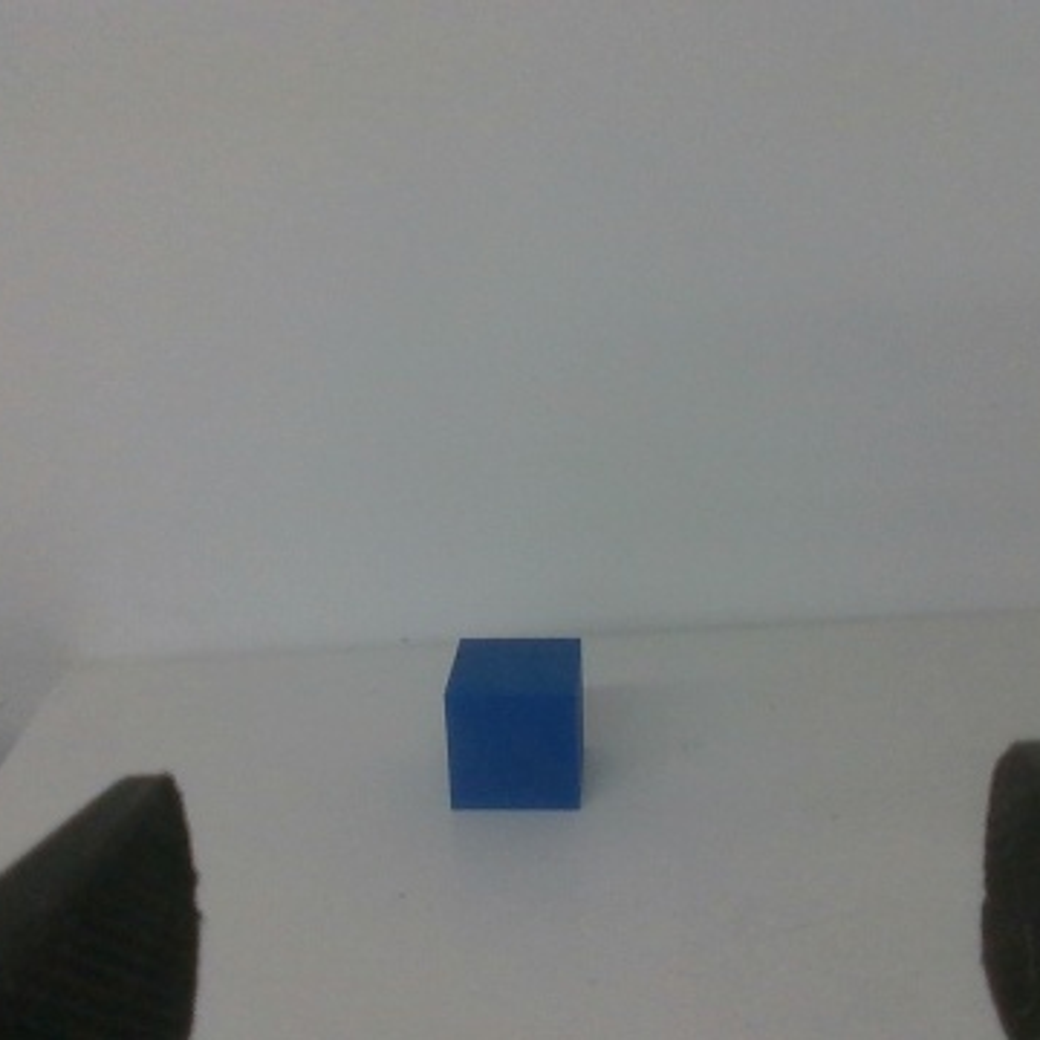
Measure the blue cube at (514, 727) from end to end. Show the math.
Actual size ≈ 6.7 cm
Edge pixels: (514, 639), (514, 807)
Apparent size = 807 − 639 = 168 px
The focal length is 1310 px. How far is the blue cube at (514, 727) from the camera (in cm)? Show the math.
Distance from the camera = focal length × actual size ÷ apparent size = 1310 × 6.7 ÷ 168 = 52.2 cm
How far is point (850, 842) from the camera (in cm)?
49.1
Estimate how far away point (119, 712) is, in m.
0.618
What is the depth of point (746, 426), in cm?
63.9
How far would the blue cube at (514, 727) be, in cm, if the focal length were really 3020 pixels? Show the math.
Distance from the camera = focal length × actual size ÷ apparent size = 3020 × 6.7 ÷ 168 = 120.4 cm
